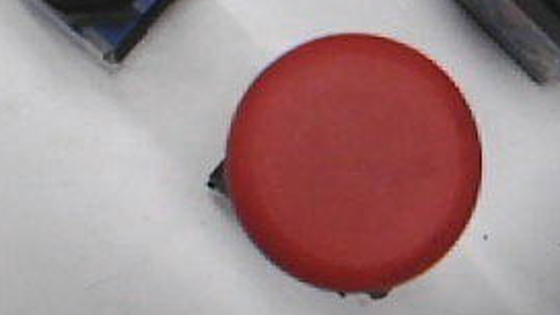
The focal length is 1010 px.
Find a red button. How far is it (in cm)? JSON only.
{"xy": [353, 141], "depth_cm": 14.9}
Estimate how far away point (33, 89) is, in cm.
22.1
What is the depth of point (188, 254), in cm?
21.9
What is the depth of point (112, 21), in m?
0.197
